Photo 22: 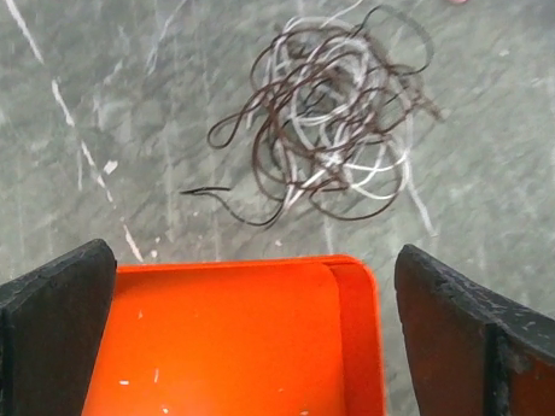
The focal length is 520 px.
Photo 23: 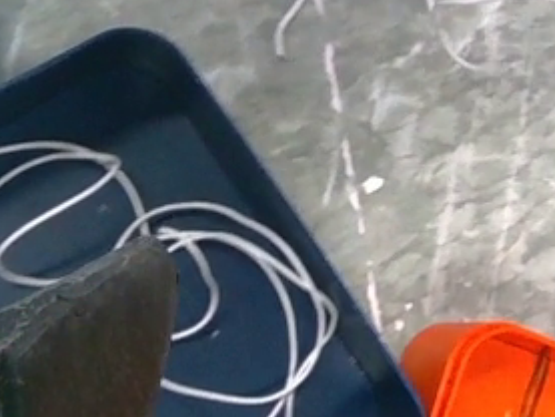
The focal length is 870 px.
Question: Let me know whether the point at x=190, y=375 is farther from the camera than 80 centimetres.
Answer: no

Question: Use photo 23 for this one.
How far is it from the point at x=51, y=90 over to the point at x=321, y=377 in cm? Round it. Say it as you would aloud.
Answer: fifteen centimetres

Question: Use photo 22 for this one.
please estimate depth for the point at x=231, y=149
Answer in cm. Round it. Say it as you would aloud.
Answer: thirty-five centimetres

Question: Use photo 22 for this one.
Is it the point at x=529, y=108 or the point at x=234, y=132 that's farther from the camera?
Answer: the point at x=529, y=108

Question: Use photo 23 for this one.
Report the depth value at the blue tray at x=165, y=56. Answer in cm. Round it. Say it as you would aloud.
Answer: thirty-one centimetres

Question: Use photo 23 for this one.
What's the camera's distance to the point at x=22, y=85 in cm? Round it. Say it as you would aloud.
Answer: twenty-nine centimetres

